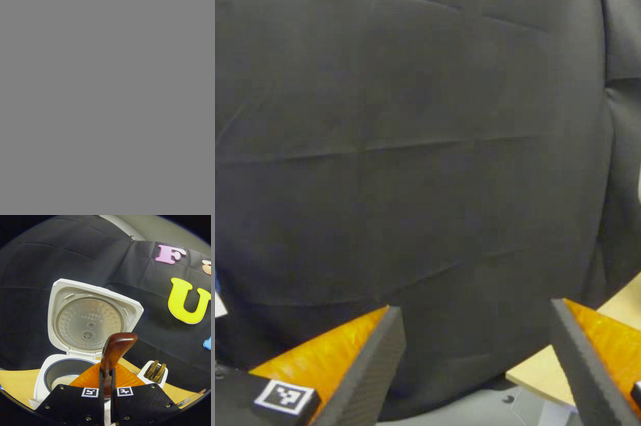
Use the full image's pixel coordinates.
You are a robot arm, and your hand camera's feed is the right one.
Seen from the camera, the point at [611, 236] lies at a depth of 119.3cm.
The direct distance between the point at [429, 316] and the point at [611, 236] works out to 80.6cm.
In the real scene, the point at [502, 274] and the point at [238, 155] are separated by 87.3cm, point to point.
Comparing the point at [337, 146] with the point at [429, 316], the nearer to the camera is the point at [337, 146].
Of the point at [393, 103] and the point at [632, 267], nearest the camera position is the point at [393, 103].
